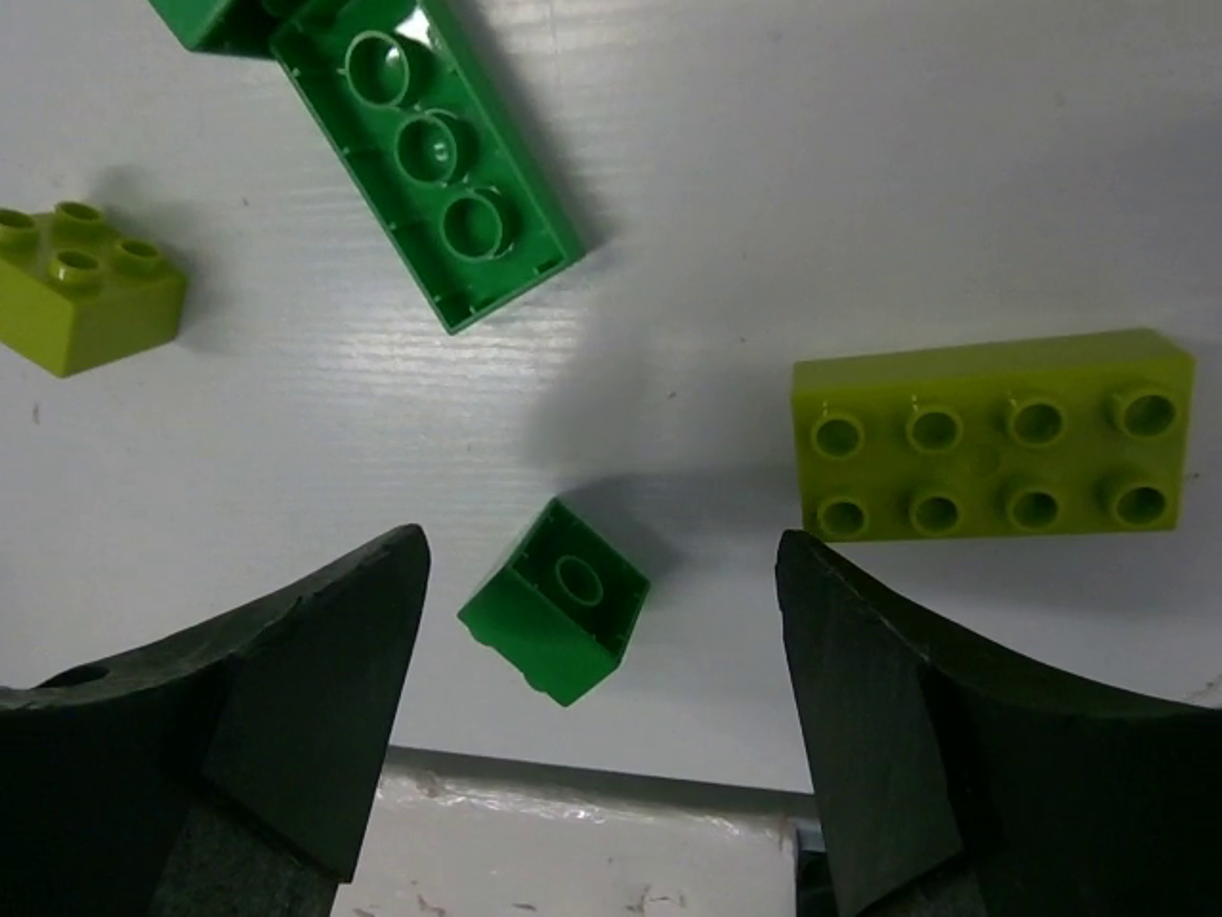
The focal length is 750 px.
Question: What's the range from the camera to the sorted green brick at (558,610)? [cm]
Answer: 15.8 cm

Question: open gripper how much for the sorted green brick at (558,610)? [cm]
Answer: 3.2 cm

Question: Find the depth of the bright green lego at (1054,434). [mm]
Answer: 124 mm

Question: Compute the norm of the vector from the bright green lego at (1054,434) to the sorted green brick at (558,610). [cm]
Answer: 9.9 cm

